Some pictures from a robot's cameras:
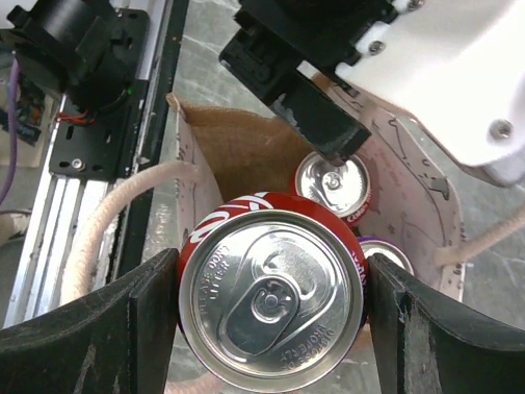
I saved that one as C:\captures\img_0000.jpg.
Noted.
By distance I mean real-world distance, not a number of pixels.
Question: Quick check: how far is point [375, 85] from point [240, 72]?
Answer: About 3.7 inches.

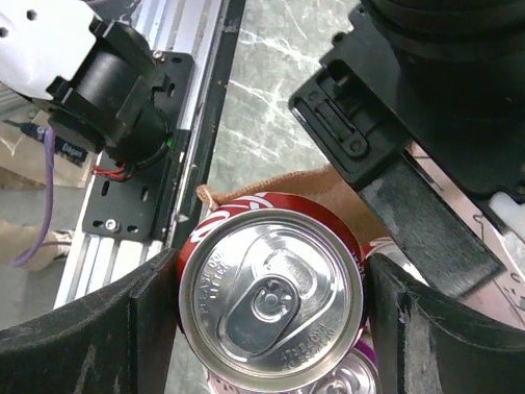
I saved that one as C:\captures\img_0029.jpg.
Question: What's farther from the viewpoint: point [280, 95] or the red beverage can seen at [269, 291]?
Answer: Point [280, 95].

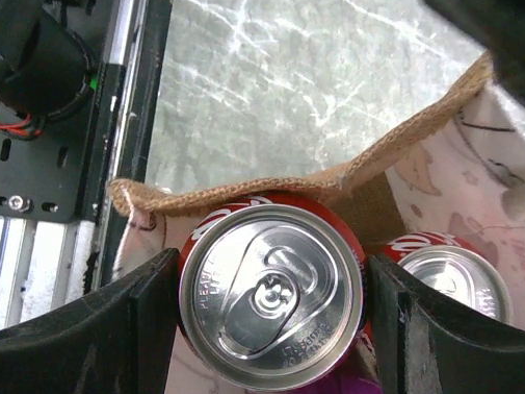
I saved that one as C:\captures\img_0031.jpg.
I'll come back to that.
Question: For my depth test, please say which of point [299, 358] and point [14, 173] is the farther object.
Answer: Point [14, 173].

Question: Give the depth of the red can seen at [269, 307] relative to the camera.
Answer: About 4.8 inches.

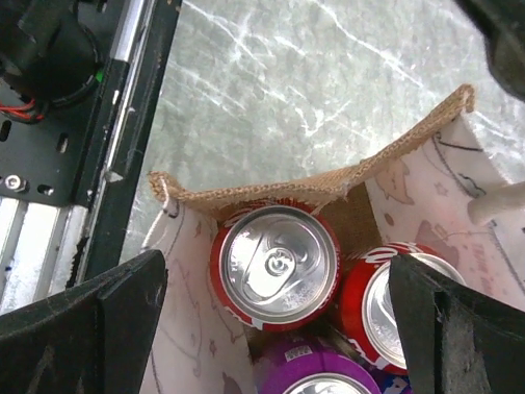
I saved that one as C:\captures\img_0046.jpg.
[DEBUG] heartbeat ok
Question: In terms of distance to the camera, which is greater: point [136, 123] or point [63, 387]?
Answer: Point [136, 123].

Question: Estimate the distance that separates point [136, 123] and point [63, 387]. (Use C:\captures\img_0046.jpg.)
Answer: About 10.4 inches.

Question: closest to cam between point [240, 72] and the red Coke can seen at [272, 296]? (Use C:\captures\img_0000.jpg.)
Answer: The red Coke can seen at [272, 296].

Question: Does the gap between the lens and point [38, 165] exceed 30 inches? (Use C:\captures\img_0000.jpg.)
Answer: Yes.

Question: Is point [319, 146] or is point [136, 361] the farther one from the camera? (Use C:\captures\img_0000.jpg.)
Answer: Point [319, 146].

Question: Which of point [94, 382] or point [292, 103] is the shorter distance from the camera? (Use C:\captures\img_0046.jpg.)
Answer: Point [94, 382].

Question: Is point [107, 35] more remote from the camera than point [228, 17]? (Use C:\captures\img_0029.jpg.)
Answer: No.

